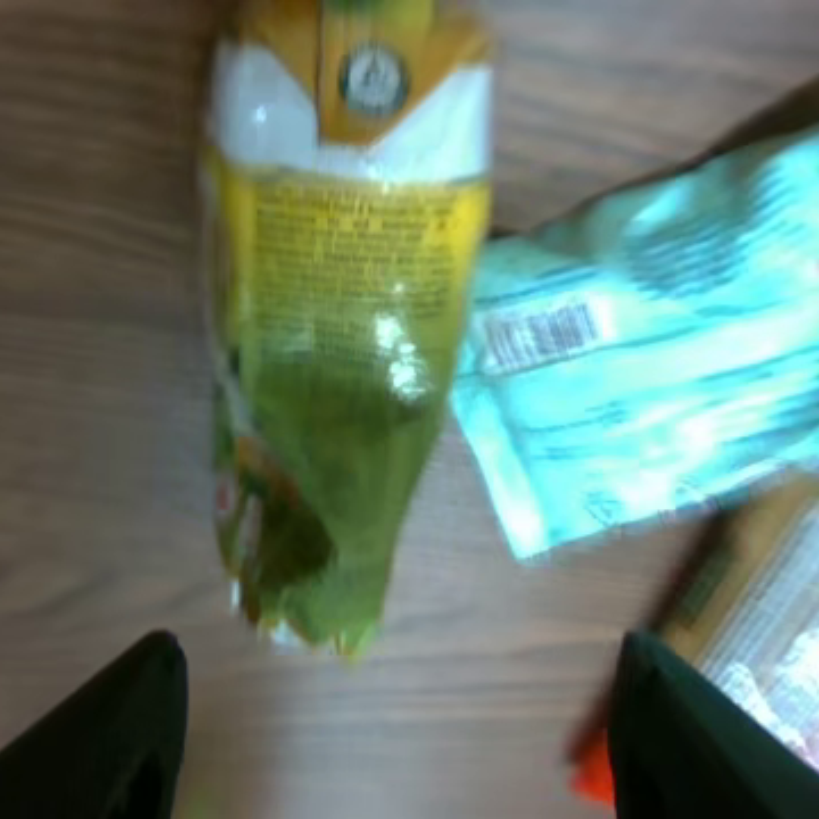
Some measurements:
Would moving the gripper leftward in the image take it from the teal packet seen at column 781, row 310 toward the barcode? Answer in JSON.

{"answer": "yes"}

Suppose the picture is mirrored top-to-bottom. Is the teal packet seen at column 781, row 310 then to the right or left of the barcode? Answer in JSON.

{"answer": "right"}

